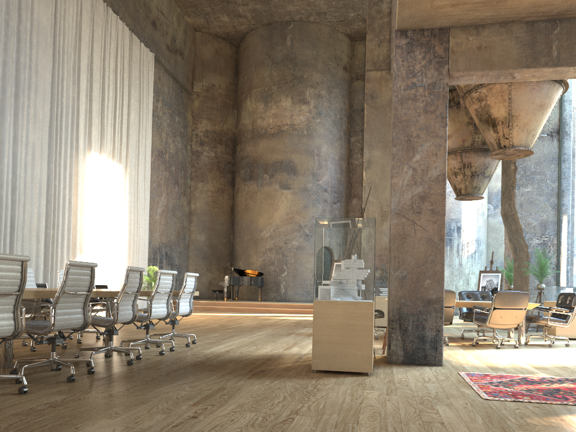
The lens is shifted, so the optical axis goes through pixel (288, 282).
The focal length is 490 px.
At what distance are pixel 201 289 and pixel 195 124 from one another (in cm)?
691

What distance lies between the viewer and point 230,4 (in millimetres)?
18724

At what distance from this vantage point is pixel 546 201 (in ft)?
37.4

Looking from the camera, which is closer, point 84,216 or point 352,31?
point 84,216

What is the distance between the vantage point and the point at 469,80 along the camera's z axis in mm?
5784

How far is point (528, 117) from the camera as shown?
939 centimetres

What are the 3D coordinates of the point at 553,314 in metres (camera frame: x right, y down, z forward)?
(4.58, 0.54, 8.53)

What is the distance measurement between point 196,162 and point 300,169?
4.49 m

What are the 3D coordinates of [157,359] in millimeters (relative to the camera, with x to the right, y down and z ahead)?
(-1477, 862, 5584)

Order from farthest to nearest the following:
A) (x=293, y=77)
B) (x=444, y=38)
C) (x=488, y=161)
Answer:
(x=293, y=77), (x=488, y=161), (x=444, y=38)

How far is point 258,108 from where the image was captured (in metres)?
20.2

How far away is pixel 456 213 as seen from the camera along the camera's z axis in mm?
18664

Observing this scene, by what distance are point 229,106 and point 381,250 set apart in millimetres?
12376

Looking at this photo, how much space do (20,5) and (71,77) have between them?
6.37ft

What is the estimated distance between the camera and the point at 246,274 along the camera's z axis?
18991 millimetres

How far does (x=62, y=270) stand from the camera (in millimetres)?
7125

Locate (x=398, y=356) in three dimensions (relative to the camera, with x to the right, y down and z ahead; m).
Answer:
(1.26, 0.85, 5.65)

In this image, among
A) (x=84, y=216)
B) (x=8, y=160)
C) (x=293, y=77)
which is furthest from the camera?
(x=293, y=77)

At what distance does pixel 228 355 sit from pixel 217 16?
1780cm

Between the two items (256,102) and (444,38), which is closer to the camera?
(444,38)

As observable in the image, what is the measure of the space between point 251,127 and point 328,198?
14.3ft

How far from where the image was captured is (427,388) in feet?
13.9

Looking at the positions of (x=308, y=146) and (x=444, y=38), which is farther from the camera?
(x=308, y=146)
